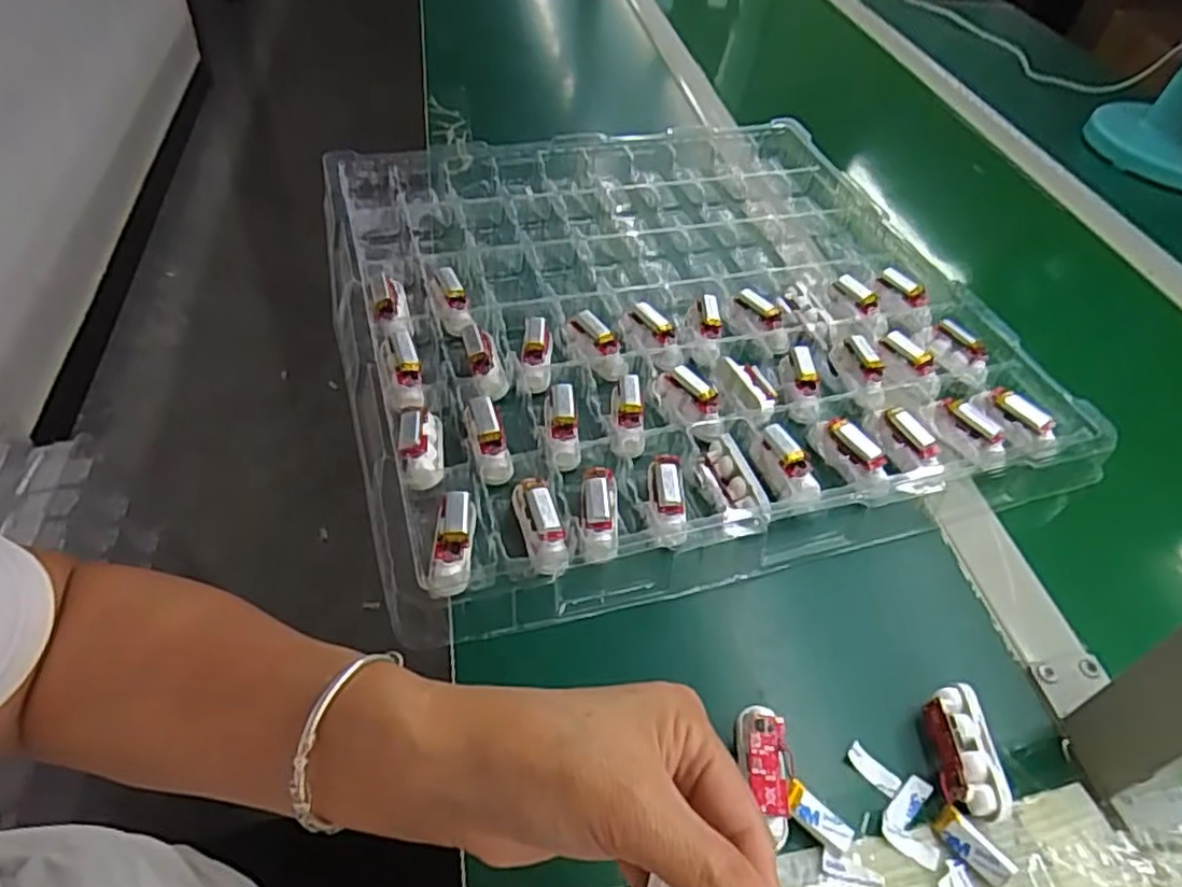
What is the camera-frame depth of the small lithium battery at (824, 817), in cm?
32.4
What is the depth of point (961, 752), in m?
0.340
